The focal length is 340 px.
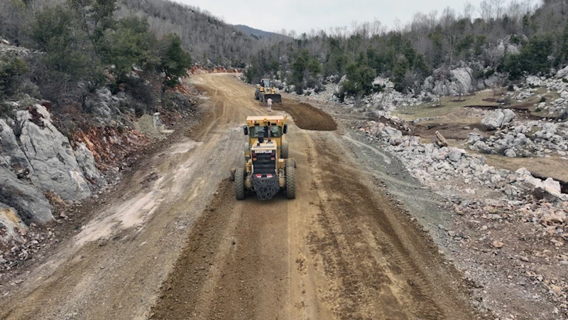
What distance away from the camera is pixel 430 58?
45.3m

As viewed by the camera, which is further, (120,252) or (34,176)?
(34,176)

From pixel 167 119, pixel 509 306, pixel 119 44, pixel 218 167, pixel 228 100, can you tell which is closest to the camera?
pixel 509 306

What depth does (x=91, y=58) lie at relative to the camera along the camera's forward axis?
17.8 meters

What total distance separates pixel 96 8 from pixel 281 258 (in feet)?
57.0

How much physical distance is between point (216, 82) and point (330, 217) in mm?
41321

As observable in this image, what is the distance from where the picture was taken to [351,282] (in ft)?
24.2

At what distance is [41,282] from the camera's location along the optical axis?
757 cm

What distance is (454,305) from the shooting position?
22.0ft

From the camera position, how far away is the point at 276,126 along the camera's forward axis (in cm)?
1245

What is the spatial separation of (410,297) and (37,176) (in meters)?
11.2

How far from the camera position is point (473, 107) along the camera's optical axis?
2914cm

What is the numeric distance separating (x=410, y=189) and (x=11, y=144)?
13.3 meters

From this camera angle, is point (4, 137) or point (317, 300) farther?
point (4, 137)

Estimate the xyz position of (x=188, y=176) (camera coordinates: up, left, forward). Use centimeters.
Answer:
(-65, 391, 1376)

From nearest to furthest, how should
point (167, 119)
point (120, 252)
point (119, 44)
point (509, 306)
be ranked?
point (509, 306)
point (120, 252)
point (119, 44)
point (167, 119)

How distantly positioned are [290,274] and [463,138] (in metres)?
17.3

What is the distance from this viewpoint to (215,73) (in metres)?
68.9

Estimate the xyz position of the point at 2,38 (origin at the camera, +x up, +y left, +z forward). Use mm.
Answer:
(7188, 16619, 19859)

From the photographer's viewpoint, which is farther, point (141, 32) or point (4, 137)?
point (141, 32)

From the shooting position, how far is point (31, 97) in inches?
508

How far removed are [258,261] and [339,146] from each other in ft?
35.9

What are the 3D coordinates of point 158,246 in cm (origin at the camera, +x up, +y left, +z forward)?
(-227, 330, 886)
